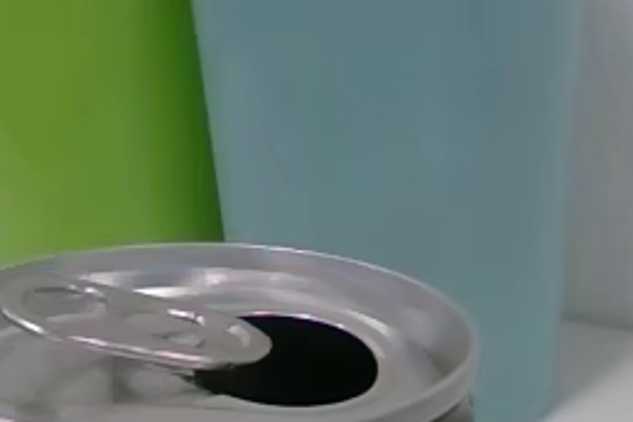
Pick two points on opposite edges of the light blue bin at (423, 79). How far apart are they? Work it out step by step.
Actual span: about 13.8 cm
Opposite edges: (221, 191), (567, 144)
Span in pixels = sqrt((567 - 221)^2 + (191 - 144)^2) = 349 px
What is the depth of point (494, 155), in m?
0.36
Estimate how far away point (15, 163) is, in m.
0.47
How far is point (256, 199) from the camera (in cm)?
39.1
